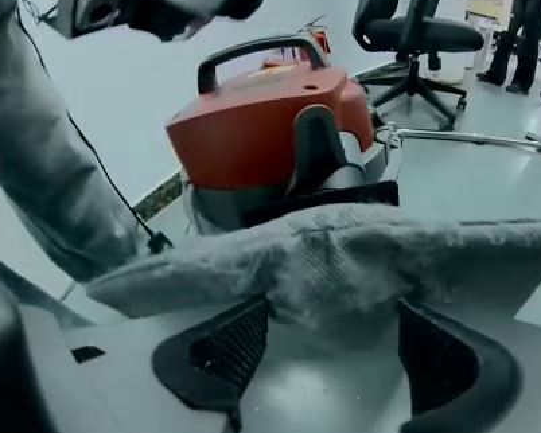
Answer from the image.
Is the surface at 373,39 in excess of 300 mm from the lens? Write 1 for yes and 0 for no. 1
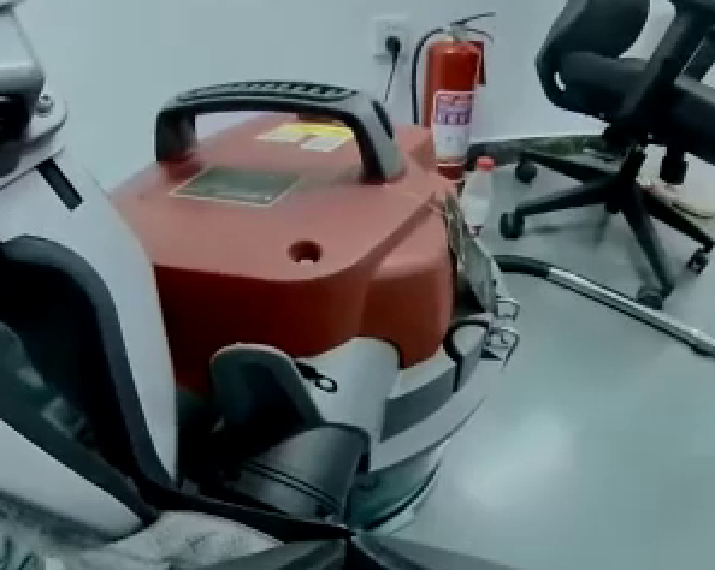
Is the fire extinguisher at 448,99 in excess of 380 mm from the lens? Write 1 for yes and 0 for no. 1
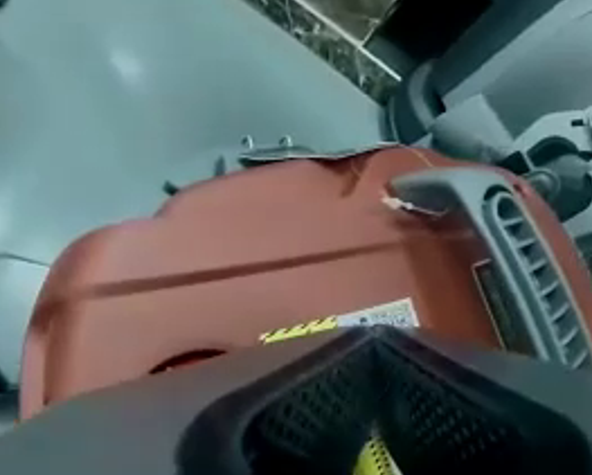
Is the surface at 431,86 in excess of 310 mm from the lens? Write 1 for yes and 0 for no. 1
